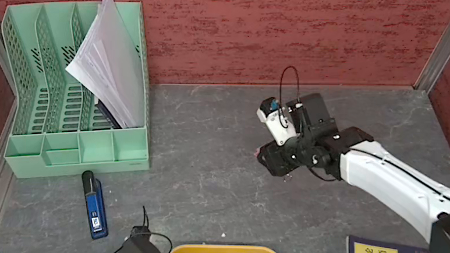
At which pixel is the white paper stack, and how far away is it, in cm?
(109, 61), 95.6 cm
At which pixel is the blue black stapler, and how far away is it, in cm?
(94, 191), 97.8 cm
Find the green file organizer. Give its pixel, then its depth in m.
(54, 112), 1.111 m
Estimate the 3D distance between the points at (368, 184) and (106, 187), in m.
0.632
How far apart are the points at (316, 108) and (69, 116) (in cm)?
70.7
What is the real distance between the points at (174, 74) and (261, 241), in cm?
55.5
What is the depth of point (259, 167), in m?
1.062
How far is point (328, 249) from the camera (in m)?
0.926
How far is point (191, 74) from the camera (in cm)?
124.5
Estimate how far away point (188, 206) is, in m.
0.992
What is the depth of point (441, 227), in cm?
47.5
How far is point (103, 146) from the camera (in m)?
1.042
